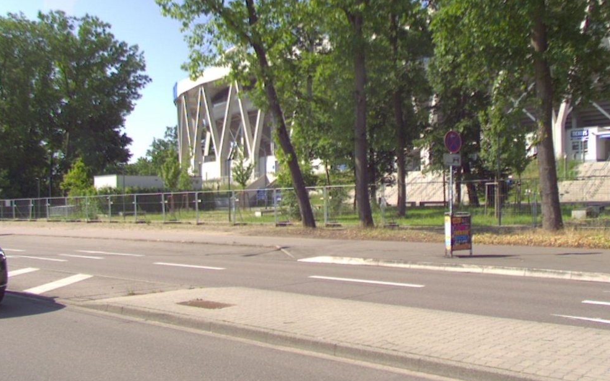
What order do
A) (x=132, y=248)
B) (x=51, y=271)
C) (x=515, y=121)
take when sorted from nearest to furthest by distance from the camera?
1. (x=51, y=271)
2. (x=132, y=248)
3. (x=515, y=121)

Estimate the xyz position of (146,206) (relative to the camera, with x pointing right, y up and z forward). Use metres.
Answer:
(-15.41, -1.58, 59.96)

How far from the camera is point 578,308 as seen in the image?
9.49 meters

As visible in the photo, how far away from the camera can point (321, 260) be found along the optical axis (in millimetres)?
17744

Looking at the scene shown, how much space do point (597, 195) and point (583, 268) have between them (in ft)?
139

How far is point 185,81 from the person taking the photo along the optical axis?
2756 cm

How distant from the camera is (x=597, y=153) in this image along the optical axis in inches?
2490

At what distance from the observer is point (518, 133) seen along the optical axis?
3534 centimetres

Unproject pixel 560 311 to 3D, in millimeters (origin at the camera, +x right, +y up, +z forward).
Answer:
(3761, -1731, 9040)

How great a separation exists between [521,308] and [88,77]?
259 ft

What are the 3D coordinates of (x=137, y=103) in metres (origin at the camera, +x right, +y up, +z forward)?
(-21.35, 10.73, 78.62)

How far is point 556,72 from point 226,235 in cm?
1603

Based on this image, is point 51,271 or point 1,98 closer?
point 51,271

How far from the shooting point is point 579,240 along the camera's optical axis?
18672 millimetres

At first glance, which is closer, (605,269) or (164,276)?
(605,269)

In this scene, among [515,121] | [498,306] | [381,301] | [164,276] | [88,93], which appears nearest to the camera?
[498,306]

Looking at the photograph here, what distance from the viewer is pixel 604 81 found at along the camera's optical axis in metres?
20.5

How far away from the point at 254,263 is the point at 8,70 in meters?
61.1

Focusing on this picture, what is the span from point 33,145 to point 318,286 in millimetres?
70467

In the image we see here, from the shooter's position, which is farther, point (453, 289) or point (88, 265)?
point (88, 265)

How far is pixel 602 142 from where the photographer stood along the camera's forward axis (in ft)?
211

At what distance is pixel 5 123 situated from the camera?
68424 mm

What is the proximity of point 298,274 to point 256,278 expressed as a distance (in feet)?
3.52
